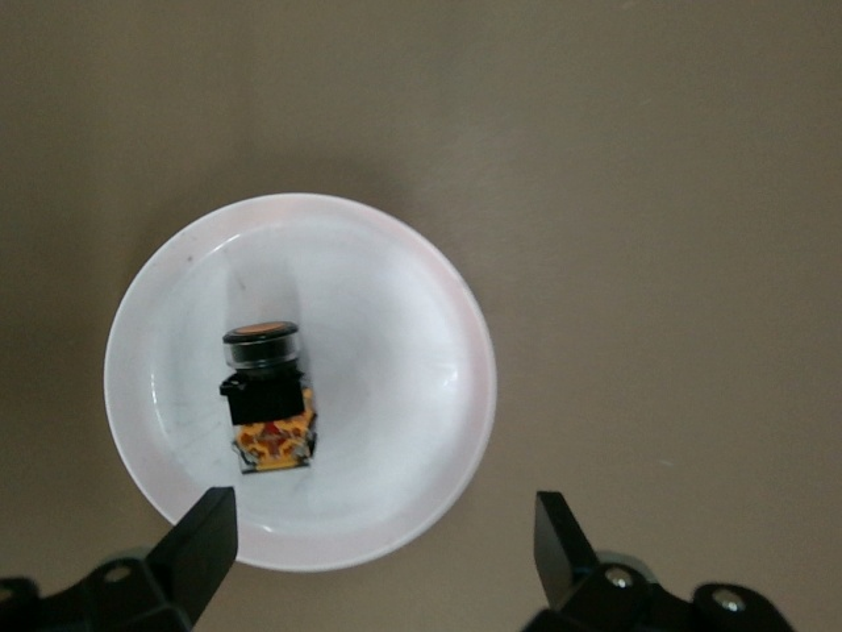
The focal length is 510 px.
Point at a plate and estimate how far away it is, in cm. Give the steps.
Location: (395, 329)
Edge pixels: (132, 284), (471, 478)
Apparent span = sqrt((471 - 132)^2 + (478 - 284)^2) = 391 px
Actual span: about 18.7 cm
Depth = focal length * actual span / apparent span = 510 * 18.7 / 391 = 24.4 cm
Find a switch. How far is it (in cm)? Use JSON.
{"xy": [269, 391], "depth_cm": 23.0}
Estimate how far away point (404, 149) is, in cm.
25.1
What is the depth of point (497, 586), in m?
0.282
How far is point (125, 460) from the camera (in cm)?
24.0
